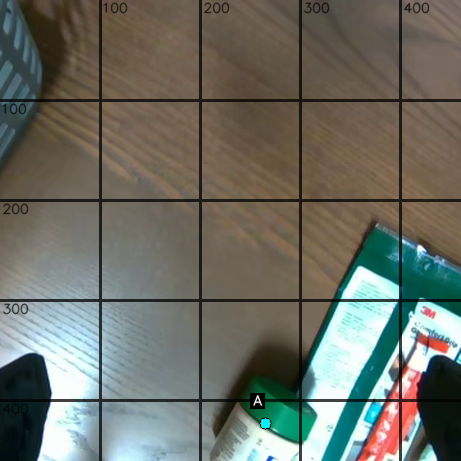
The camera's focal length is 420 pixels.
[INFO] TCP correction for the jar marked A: Right: 2.9 cm, then down: 21.9 cm
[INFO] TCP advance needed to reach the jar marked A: 16.5 cm
